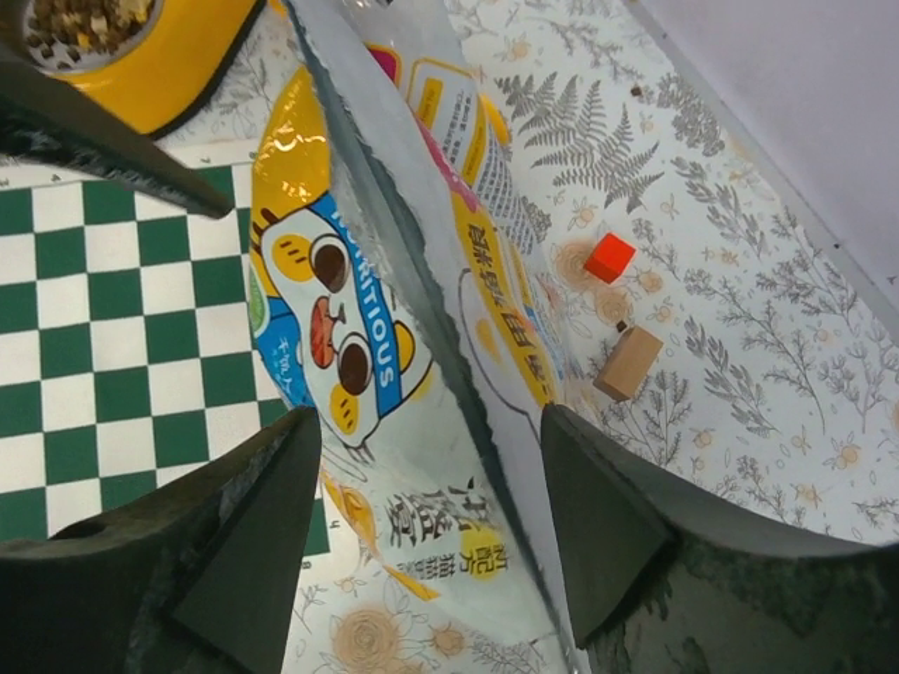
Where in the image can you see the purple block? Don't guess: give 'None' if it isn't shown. None
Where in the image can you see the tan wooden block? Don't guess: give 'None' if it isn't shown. x=628, y=361
